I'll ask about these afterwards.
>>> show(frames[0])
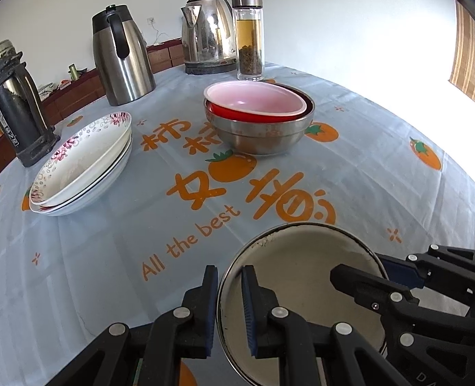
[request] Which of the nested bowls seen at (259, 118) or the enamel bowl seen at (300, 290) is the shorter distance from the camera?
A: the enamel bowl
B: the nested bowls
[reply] A
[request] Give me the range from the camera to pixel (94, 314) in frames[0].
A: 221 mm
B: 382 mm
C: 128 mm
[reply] C
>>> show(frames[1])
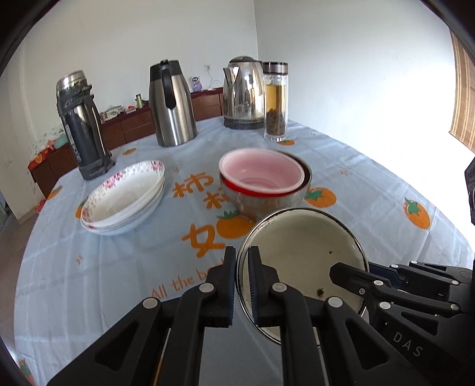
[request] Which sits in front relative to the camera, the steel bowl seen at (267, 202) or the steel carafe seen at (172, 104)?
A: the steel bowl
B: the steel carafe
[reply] A
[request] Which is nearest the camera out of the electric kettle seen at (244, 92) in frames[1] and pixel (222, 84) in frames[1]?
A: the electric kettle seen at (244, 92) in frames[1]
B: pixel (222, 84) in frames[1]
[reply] A
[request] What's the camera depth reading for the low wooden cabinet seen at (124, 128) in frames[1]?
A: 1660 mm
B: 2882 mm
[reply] A
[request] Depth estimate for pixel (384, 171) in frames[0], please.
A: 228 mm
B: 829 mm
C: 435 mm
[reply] A
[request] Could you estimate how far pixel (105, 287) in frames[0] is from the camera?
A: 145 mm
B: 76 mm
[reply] A
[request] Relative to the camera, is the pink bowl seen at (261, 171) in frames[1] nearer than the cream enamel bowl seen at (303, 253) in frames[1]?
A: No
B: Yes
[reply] A
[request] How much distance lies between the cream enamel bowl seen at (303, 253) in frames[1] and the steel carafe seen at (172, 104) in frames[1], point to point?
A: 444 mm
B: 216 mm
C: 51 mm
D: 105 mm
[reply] A
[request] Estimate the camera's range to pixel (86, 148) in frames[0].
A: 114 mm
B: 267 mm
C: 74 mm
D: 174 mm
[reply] B
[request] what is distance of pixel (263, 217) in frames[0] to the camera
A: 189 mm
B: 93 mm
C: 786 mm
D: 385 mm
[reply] A
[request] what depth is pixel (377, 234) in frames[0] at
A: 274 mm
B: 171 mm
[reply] B
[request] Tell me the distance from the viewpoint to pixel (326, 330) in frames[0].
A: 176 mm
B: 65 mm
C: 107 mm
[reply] B
